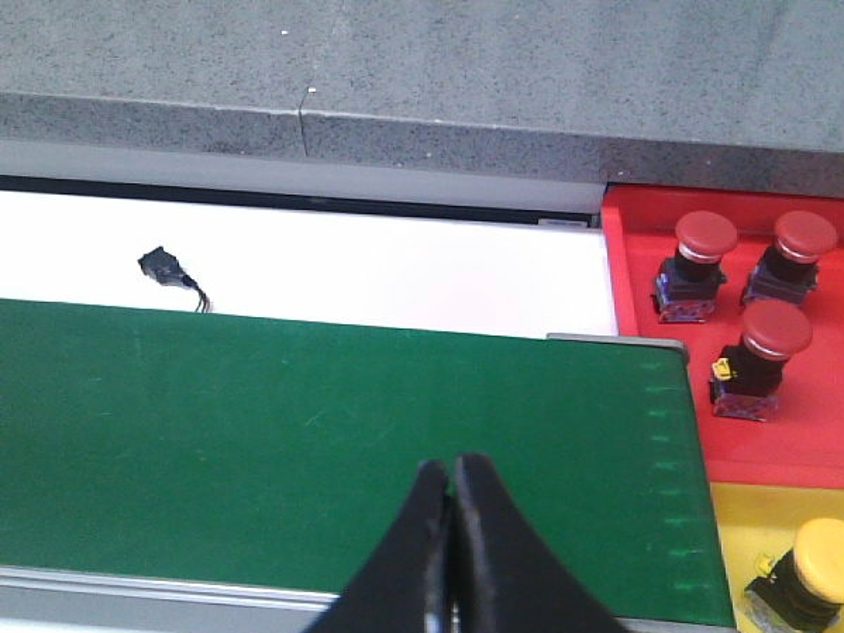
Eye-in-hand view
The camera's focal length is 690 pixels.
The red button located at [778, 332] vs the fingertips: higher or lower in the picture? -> Higher.
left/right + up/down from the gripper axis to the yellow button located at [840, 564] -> Right: 165mm, down: 132mm.
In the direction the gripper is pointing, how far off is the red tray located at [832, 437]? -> 281mm.
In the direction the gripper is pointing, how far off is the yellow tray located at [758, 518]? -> 227mm.
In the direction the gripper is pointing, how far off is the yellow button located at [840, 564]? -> 149mm.
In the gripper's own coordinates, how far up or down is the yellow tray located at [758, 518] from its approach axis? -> Down: 166mm.
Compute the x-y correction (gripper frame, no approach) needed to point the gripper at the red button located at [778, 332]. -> Right: 178mm, down: 70mm.
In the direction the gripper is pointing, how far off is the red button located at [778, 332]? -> 264mm.
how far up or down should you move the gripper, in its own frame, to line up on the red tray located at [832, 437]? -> Down: 146mm.
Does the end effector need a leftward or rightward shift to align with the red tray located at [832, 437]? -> Right.
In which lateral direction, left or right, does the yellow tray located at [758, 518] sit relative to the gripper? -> Right.
